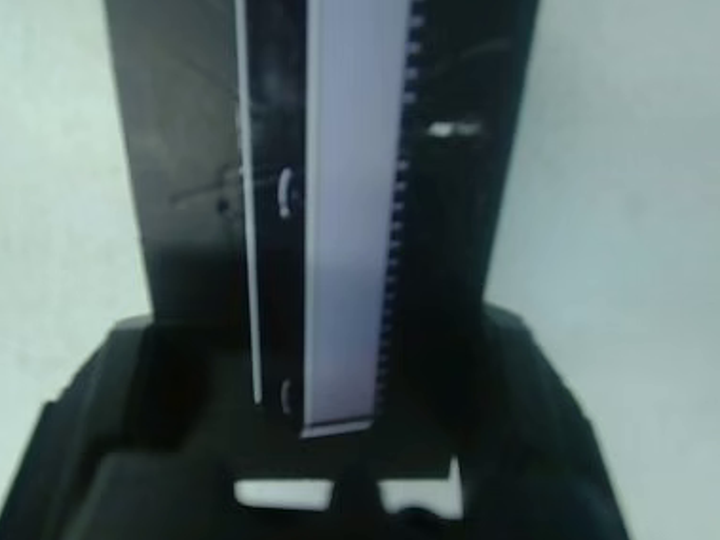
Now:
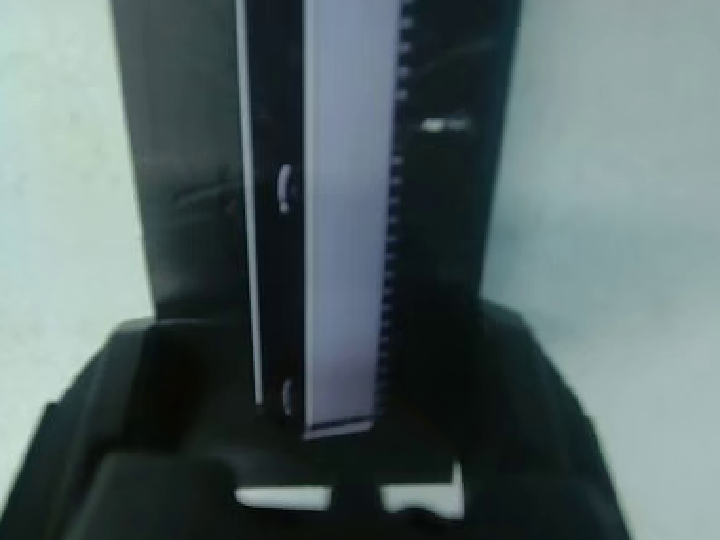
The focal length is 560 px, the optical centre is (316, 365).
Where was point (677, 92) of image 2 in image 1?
[647, 1]
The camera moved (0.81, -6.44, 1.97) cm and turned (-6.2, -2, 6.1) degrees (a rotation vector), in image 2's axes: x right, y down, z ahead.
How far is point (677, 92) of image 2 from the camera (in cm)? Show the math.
Match in image 1: (647, 1)
Lens distortion: small
With the camera's turn undone = (647, 1) rotated by (6.2, 2, -6.1) degrees = (656, -141)
Shift in y = -141 − 92 = -233 px
Pixels from centre = -141 − 365 = -506 px
Depth = (focal length × move down − pixels from centre × move ahead) ÷ shift = (560 × (-6.44) − (-506) × 1.97) ÷ (-233) = (-3606.4 − (-996.82)) ÷ (-233) = -2609.58 ÷ (-233) = 11.2 cm
